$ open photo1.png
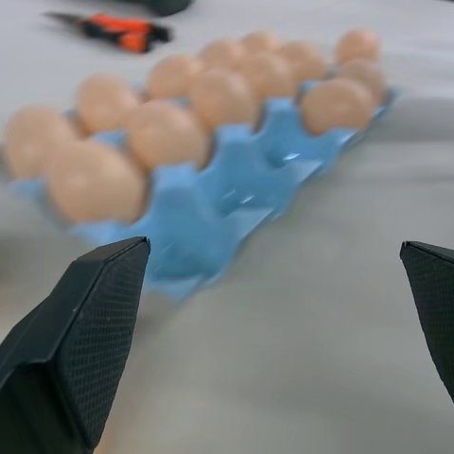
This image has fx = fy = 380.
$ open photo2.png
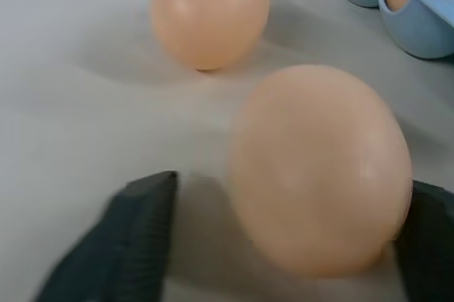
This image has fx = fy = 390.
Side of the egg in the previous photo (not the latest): left.
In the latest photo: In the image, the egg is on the right.
